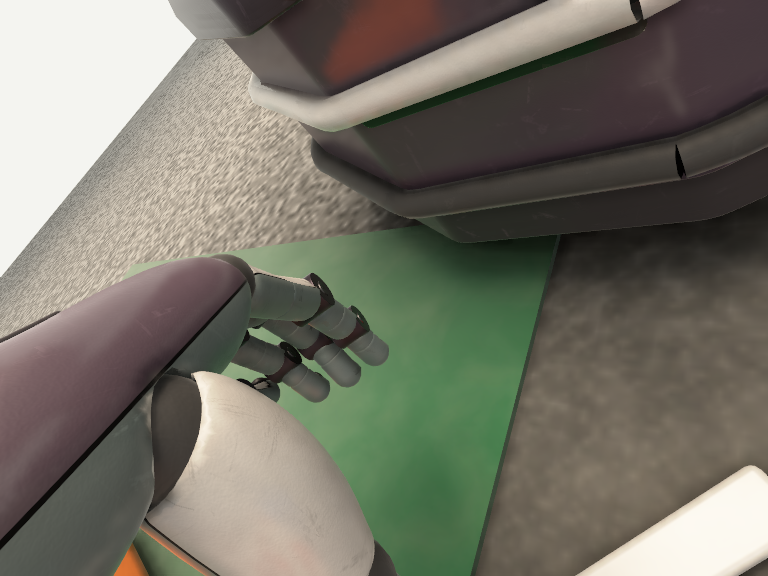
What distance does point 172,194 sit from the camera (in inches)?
40.62

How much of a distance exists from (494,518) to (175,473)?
8.66 inches

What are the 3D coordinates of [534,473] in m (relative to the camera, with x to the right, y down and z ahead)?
(0.081, 0.099, 0.251)

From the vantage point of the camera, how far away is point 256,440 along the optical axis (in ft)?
0.263

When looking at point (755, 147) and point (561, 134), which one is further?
point (561, 134)

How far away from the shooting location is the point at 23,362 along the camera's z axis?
0.215 feet

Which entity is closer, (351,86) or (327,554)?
(327,554)

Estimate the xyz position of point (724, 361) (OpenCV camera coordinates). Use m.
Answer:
(0.165, 0.036, 0.227)

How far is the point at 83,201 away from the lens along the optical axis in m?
1.757

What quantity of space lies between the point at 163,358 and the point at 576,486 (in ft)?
0.732

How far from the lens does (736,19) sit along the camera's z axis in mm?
161

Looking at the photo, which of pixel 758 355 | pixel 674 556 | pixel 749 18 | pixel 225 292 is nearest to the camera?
pixel 225 292

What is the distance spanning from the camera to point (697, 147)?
0.186 metres

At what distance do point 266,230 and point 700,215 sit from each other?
50.8 cm

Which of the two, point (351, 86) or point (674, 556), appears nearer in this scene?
point (674, 556)

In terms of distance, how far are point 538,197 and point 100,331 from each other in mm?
209

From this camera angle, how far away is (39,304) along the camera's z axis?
1.219 meters

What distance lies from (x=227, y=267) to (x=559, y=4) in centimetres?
14.0

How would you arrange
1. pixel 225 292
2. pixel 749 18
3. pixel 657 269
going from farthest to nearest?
1. pixel 657 269
2. pixel 749 18
3. pixel 225 292

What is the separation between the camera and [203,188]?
0.915 m

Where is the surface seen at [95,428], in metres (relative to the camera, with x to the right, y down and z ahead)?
(-0.039, 0.019, 0.063)

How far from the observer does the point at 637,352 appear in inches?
10.01

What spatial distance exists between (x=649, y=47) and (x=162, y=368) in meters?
0.190
